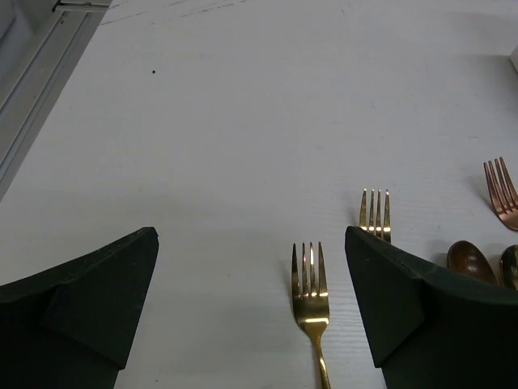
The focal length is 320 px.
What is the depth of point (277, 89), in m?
0.319
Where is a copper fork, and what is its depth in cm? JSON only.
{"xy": [503, 192], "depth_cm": 25.7}
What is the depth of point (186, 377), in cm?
18.3
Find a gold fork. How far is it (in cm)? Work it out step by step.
Location: (310, 304)
Endpoints: (294, 315), (329, 315)
Size in pixels = 329 - 294 = 35 px
Physical size ~ 2.2 cm
Distance = focal length * physical size / size in pixels = 320 * 2.2 / 35 = 20.1 cm
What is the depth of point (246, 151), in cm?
27.5
